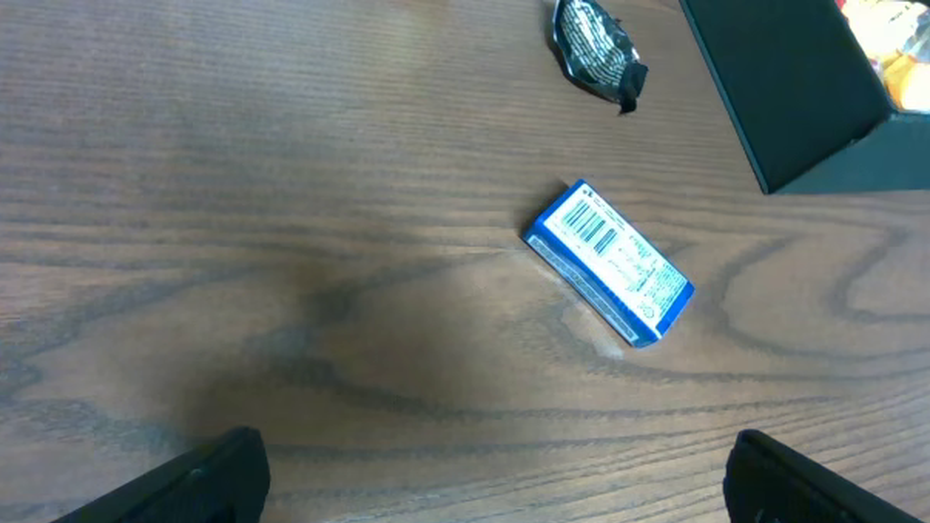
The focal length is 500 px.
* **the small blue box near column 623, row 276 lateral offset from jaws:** 2.3 in to the right
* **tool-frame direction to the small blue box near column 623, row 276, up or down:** down
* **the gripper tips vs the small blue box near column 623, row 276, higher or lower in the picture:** lower
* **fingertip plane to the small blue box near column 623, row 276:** 5.2 in
